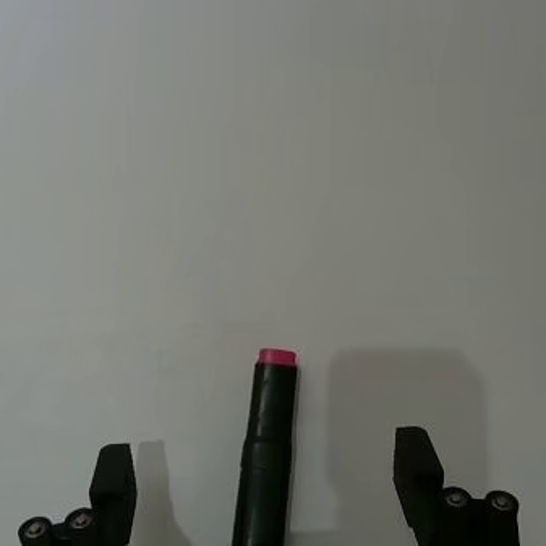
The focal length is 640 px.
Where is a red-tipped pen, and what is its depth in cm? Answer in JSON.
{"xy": [269, 438], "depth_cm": 20.1}
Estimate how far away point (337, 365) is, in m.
0.224
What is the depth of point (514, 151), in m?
0.250
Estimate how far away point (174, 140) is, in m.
0.244
